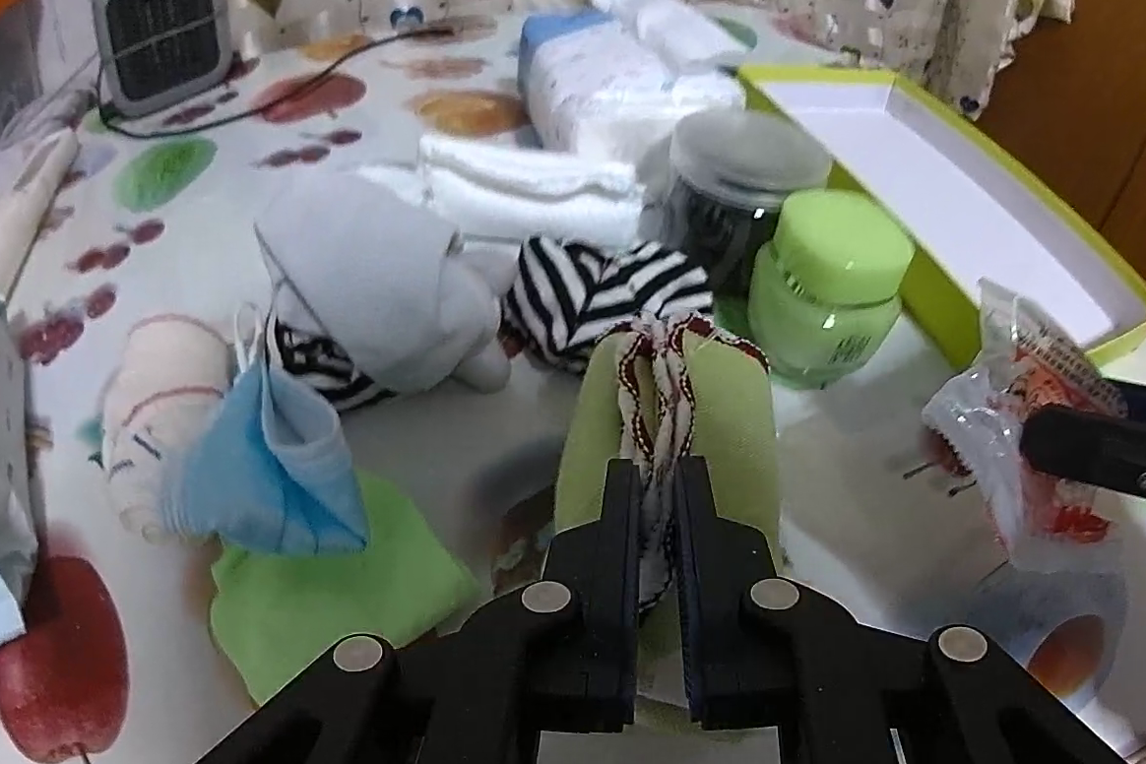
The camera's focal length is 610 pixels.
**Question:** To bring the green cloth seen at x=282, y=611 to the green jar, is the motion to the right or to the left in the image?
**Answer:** right

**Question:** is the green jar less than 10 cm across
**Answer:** yes

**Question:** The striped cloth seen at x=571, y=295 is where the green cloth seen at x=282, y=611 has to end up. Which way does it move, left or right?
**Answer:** right

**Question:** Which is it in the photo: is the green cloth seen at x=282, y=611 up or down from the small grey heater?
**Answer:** down

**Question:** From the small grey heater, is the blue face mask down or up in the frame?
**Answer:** down

